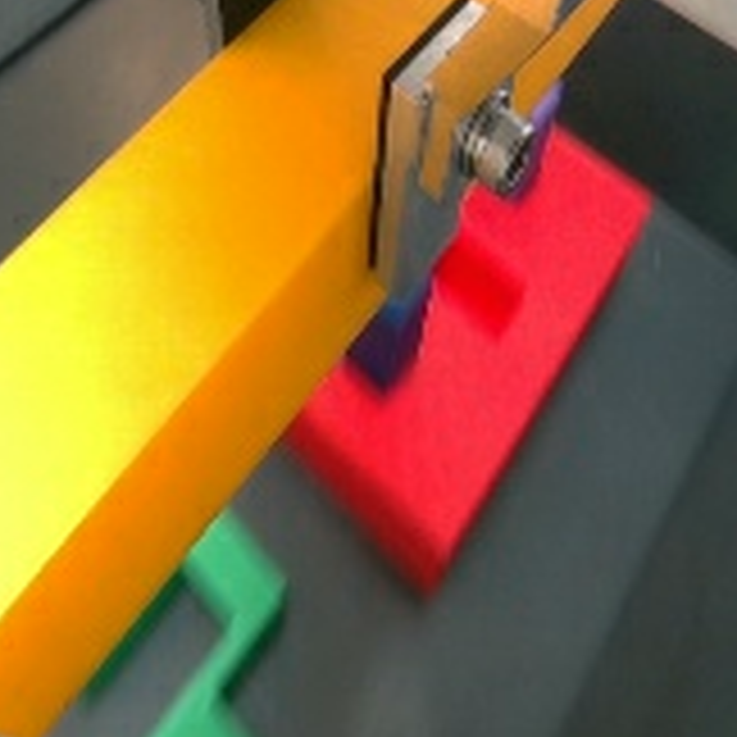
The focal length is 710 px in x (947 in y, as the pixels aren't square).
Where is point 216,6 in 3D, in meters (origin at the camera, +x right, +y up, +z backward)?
(-0.032, 0.056, -0.142)

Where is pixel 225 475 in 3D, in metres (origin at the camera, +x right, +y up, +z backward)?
(-0.028, -0.016, -0.139)

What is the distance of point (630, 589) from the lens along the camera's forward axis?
0.424 m

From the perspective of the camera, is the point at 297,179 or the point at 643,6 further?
the point at 643,6

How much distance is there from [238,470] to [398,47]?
74 mm

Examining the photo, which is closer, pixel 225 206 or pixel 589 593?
pixel 225 206

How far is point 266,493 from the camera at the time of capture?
1.396 feet

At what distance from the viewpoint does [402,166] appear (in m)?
0.128

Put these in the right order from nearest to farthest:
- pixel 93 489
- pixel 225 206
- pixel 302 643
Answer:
1. pixel 93 489
2. pixel 225 206
3. pixel 302 643

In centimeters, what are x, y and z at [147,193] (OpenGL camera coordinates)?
(-4.1, 2.5, -12.9)

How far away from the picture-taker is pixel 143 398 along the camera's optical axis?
4.48 inches

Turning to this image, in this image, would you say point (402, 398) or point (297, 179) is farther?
point (402, 398)

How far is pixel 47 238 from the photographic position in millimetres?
122

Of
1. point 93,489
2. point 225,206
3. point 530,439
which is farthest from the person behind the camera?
point 530,439

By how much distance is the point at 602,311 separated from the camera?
499 millimetres

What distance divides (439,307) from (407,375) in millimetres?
41

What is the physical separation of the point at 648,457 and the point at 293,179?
0.381 metres

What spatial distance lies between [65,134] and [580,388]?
15.74 inches

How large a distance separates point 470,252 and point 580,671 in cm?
19.0

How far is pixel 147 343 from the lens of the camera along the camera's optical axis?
11.8cm

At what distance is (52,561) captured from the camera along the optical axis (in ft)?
0.337

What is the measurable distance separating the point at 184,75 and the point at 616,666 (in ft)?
1.437

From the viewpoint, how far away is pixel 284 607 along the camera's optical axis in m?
0.393
